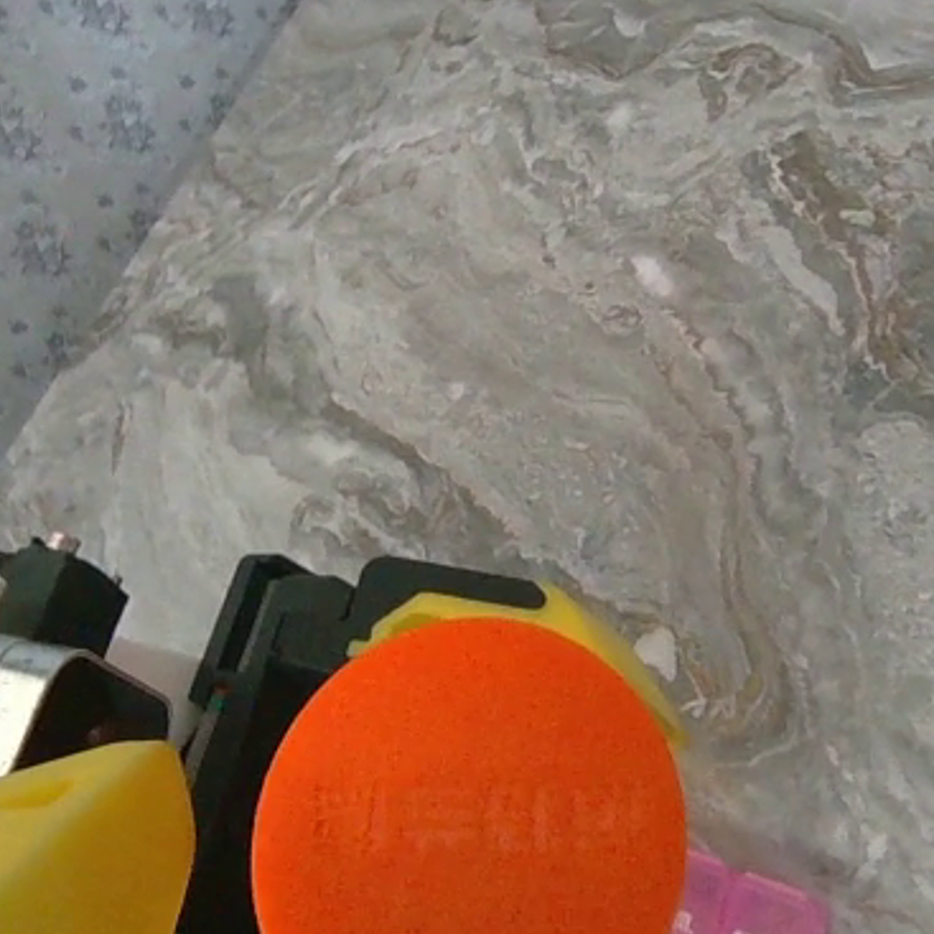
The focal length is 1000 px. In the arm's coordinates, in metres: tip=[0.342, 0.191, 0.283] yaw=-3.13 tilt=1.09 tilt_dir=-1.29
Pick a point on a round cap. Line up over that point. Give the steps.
Round cap: pixel (469, 843)
Where the gripper would land: (659, 816)
Gap right in the image ≈ -0.018 m
Gap up in the image ≈ -0.003 m
Image right, in the arm's axes = (cos(yaw), sin(yaw)) = (cos(-3.13), sin(-3.13)) = (-1.000, -0.012)
Image up, in the arm's axes = (-sin(yaw), cos(yaw)) = (0.012, -1.000)
Move = gap right × image right + gap up × image up = -0.018 × (-1.000, -0.012) + (-0.003) × (0.012, -1.000) = (0.018, 0.003) m
New position = tip + move = (0.342, 0.191) + (0.018, 0.003) = (0.360, 0.194) m
Length of the move = √(0.018² + 0.003²) = 0.018 m
Already lined up (within 0.02 m)? 0.018 < 0.02, so yes
